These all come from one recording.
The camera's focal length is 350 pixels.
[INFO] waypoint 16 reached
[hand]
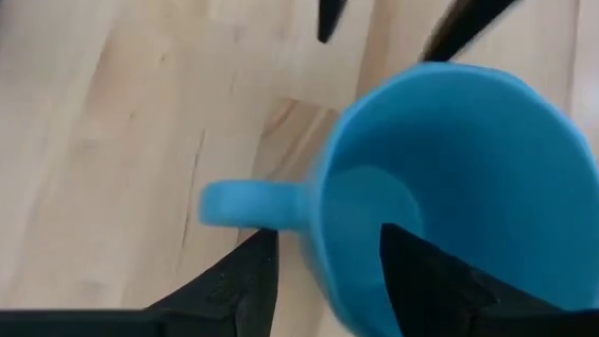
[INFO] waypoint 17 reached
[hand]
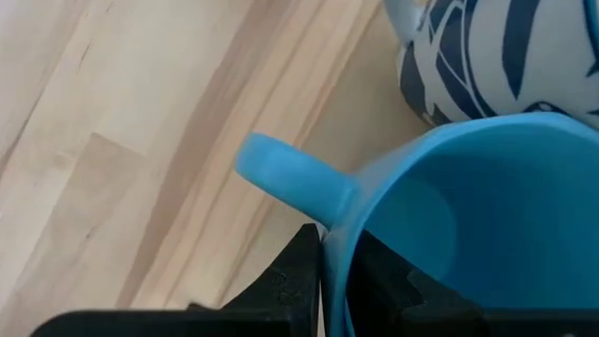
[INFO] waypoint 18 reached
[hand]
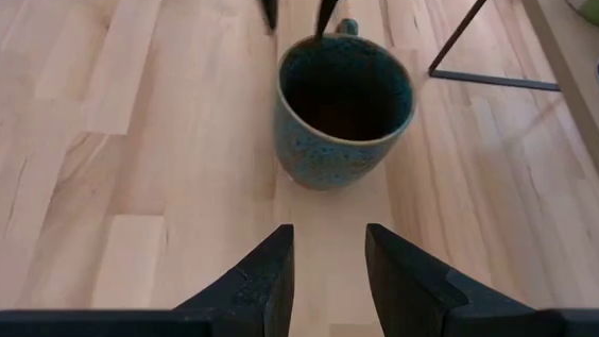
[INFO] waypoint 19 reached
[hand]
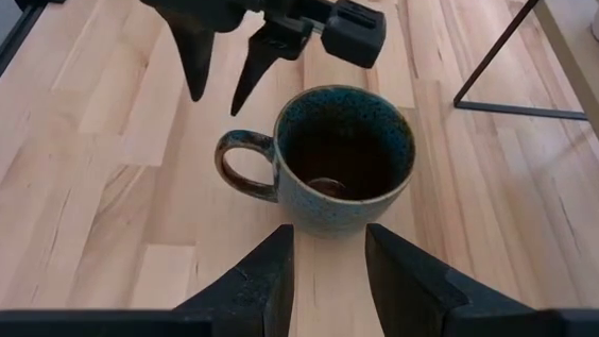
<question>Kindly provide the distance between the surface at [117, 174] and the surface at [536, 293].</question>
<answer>405mm</answer>
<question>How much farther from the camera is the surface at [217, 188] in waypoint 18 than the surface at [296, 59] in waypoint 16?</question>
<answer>114mm</answer>
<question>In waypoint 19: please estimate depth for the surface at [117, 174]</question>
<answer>329mm</answer>
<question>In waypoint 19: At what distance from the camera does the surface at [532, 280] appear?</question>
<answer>314mm</answer>
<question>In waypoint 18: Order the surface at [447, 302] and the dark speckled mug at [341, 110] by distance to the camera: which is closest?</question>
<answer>the surface at [447, 302]</answer>
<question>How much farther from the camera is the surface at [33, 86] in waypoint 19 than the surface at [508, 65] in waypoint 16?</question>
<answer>160mm</answer>
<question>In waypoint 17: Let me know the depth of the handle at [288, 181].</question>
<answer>100mm</answer>
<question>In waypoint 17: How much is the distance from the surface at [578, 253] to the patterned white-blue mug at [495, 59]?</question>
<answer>66mm</answer>
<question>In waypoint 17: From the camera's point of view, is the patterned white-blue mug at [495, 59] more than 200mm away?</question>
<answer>no</answer>
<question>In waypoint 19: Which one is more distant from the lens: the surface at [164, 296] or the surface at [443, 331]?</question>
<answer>the surface at [164, 296]</answer>
